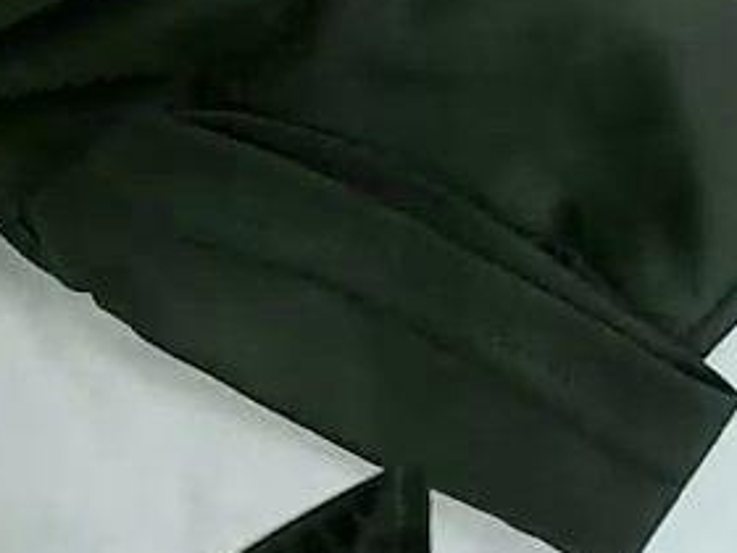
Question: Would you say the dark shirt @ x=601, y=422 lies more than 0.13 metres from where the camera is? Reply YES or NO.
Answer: YES

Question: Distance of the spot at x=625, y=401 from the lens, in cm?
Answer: roughly 20.4 centimetres

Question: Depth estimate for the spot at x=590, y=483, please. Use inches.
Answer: roughly 8.2 inches

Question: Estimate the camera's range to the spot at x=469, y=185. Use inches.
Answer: roughly 8.2 inches

